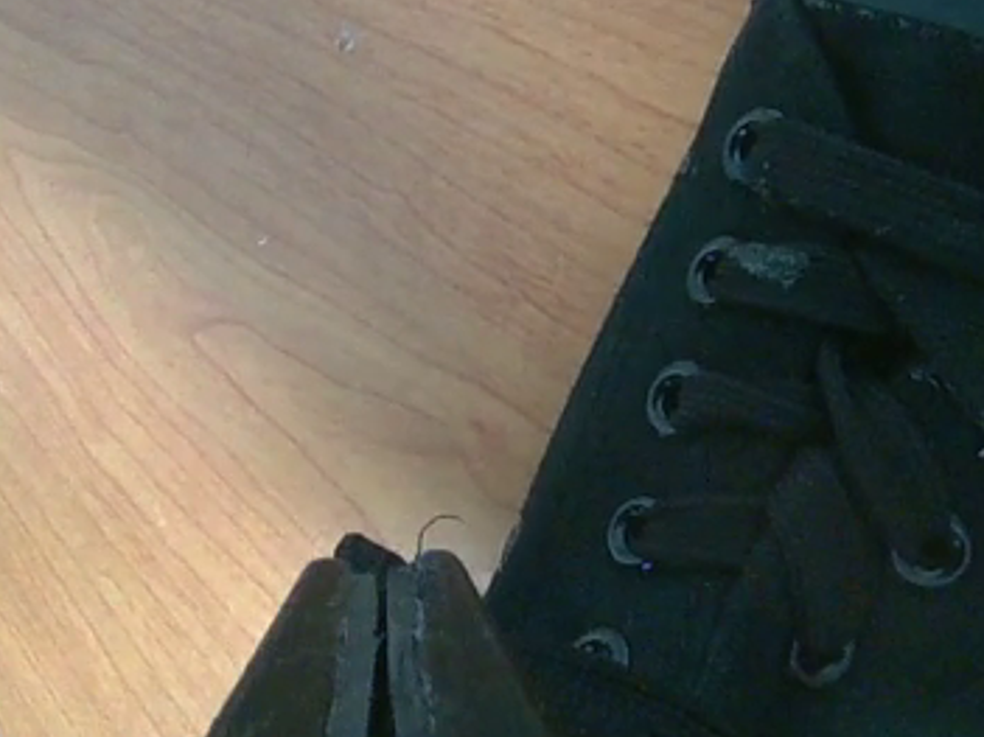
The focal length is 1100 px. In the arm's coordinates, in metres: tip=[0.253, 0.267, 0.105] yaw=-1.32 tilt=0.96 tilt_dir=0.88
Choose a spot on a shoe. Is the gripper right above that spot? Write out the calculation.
Shoe: pixel (876, 595)
Going straight down, the gripper lands at: (629, 592)
Gap right in the image ~ 0.025 m
Gap up in the image ~ 0.001 m
Image right, in the arm's axes = (cos(yaw), sin(yaw)) = (cos(-1.32), sin(-1.32)) = (0.248, -0.969)
Image up, in the arm's axes = (-sin(yaw), cos(yaw)) = (0.969, 0.248)
Move = gap right * image right + gap up * image up = 0.025 * (0.248, -0.969) + 0.001 * (0.969, 0.248) = (0.007, -0.024) m
Target = tip + move = (0.253, 0.267) + (0.007, -0.024) = (0.260, 0.243) m
Length of the move = sqrt(0.007**2 + (-0.024)**2) = 0.025 m
Lined up (within 0.02 m)? 0.025 >= 0.02, so no
